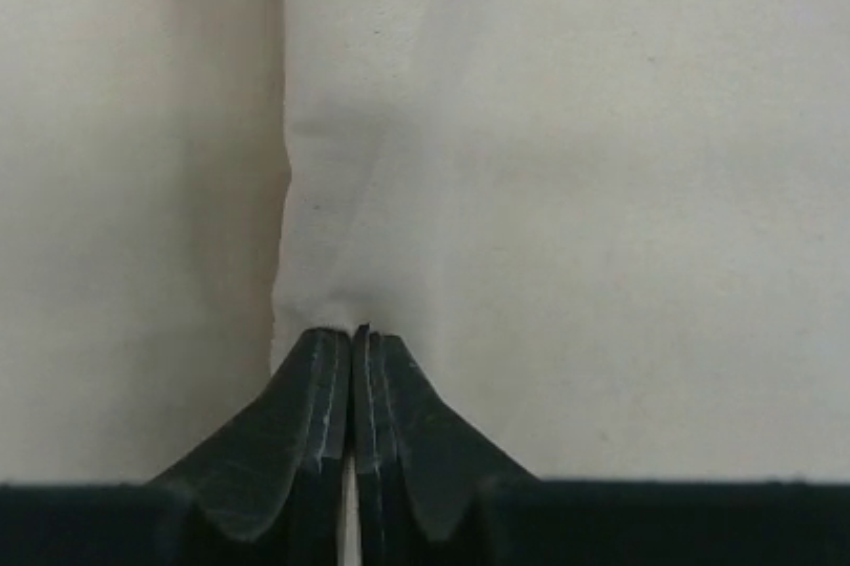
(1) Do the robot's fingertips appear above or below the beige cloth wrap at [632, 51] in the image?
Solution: The robot's fingertips appear below the beige cloth wrap at [632, 51] in the image.
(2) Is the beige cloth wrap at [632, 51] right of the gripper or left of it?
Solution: My answer: right.
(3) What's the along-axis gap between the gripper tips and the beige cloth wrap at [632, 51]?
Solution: Approx. 7.7 cm.
